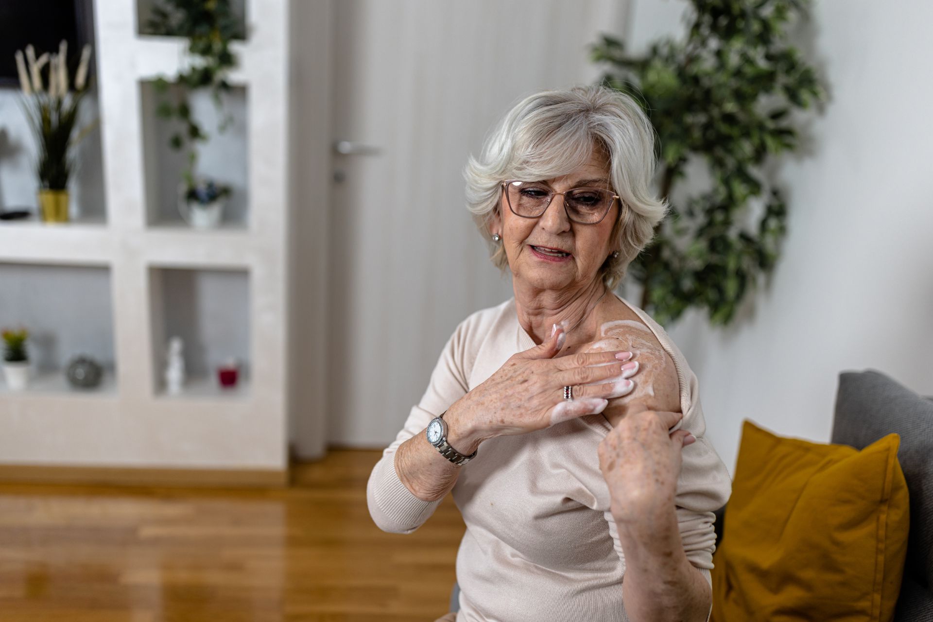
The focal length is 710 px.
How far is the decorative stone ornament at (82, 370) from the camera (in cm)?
252.9
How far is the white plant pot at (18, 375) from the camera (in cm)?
251.0
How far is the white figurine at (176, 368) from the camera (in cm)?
258.6
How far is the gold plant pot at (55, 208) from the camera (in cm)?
238.1
